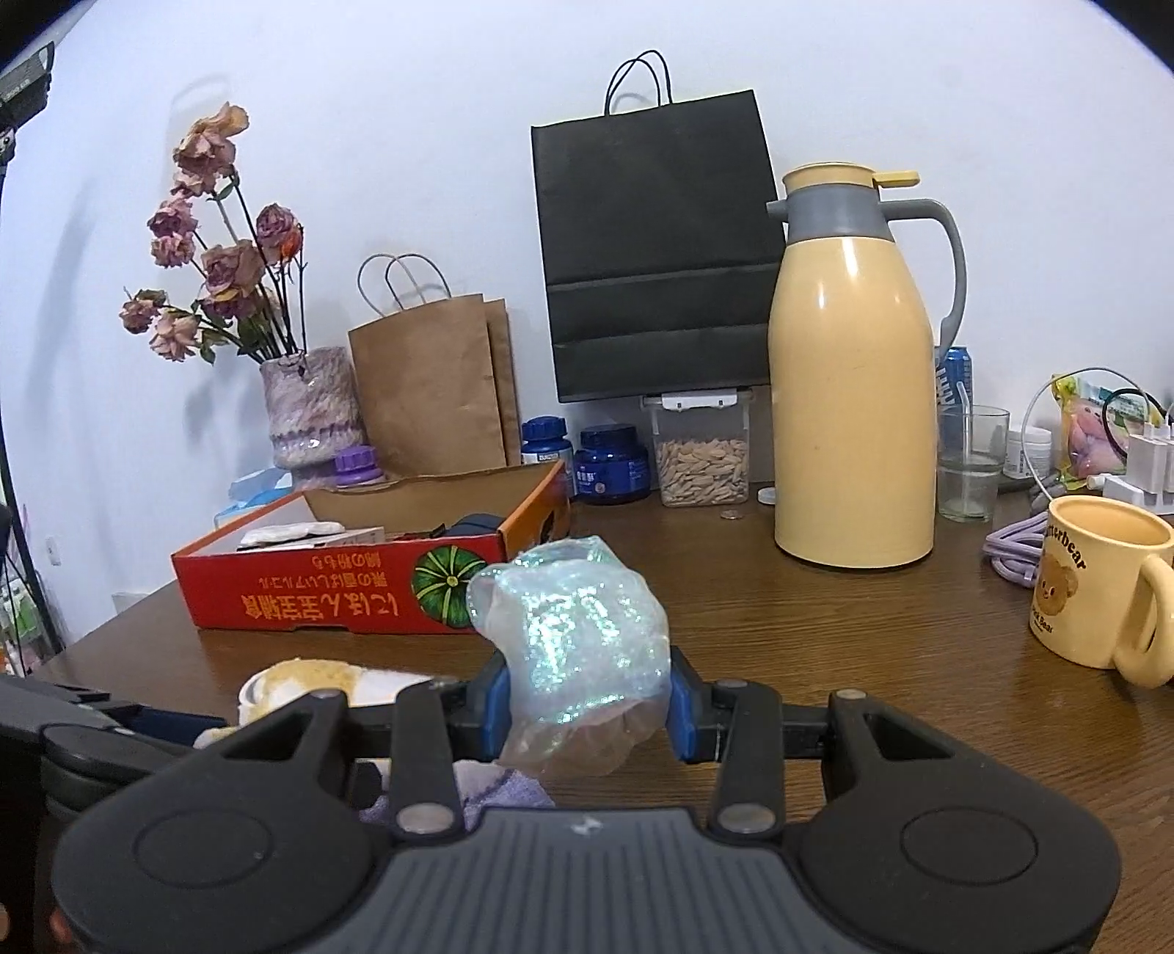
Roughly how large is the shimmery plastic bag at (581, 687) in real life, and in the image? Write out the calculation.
True size ≈ 6.1 cm
Edge pixels: (553, 542), (599, 774)
Size in the image = √((599 − 553)² + (774 − 542)²) = 237 px
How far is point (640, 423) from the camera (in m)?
0.66
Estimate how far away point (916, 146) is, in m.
0.48
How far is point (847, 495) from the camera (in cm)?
36.6
